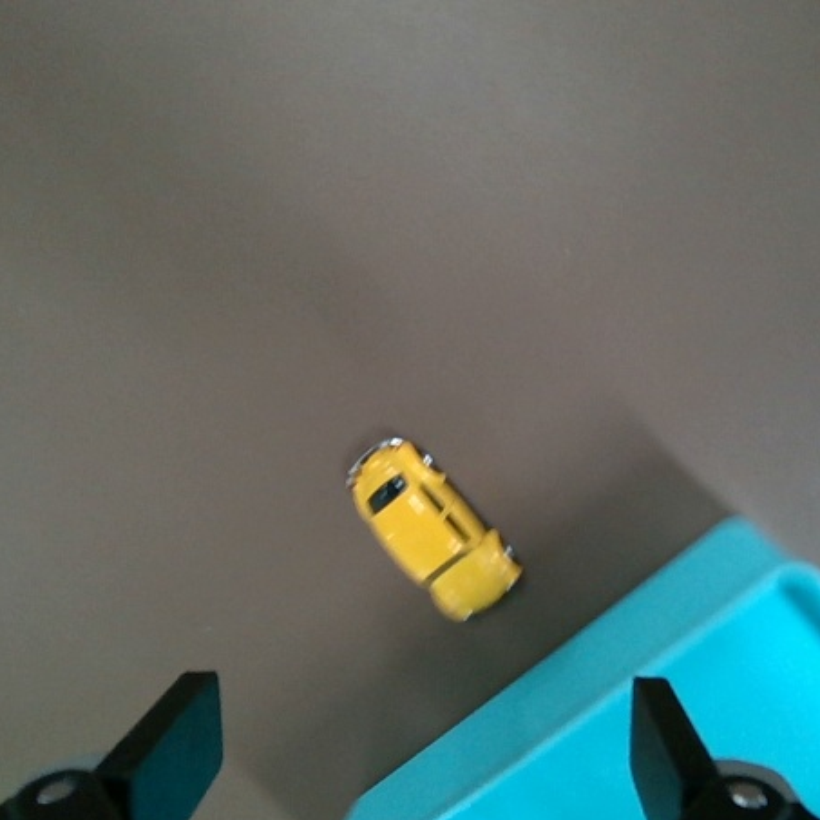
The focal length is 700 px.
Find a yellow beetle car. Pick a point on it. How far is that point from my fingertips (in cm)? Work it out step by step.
Where the fingertips would meet: at (432, 692), depth: about 16.4 cm
Yellow beetle car: at (435, 538), depth: about 36.8 cm
Ahead = object depth - fingertip depth = 36.8 - 16.4 = 20.4 cm
Right of the fingertips: about -1.2 cm
Down from the fingertips: about -0.7 cm
Distance = sqrt(ahead^2 + right^2 + down^2) = sqrt(20.4^2 + (-1.2)^2 + (-0.7)^2) = 20.4 cm
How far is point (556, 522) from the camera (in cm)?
39.1
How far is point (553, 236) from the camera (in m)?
0.36
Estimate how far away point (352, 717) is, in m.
0.43
